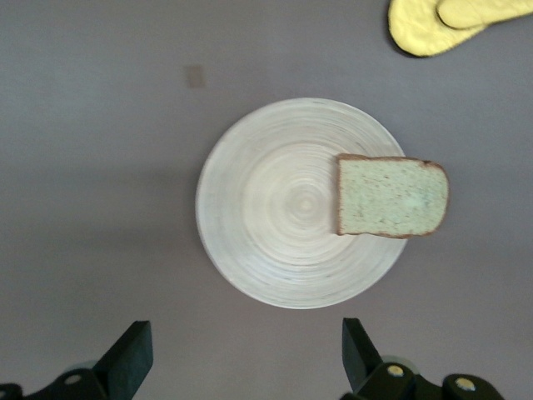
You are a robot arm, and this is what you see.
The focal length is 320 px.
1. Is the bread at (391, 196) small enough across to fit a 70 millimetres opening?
no
